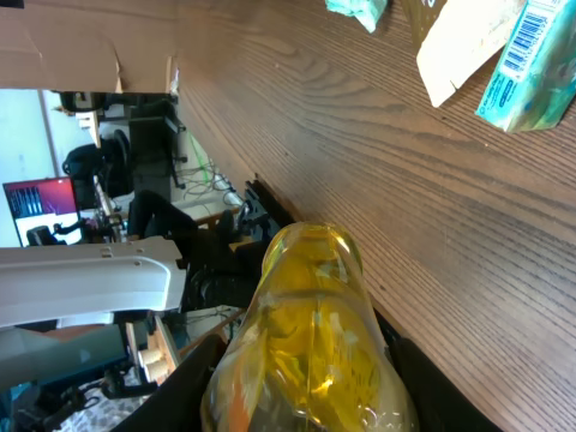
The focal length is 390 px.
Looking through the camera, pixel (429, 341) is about 33.9 cm away.
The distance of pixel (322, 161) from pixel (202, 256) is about 16.7 cm.
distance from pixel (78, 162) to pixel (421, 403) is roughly 394.0 cm
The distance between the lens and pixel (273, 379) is 7.0 cm.
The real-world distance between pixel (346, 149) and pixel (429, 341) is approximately 20.2 cm.
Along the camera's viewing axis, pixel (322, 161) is 44.1 cm out.
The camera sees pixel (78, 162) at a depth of 352.1 cm.
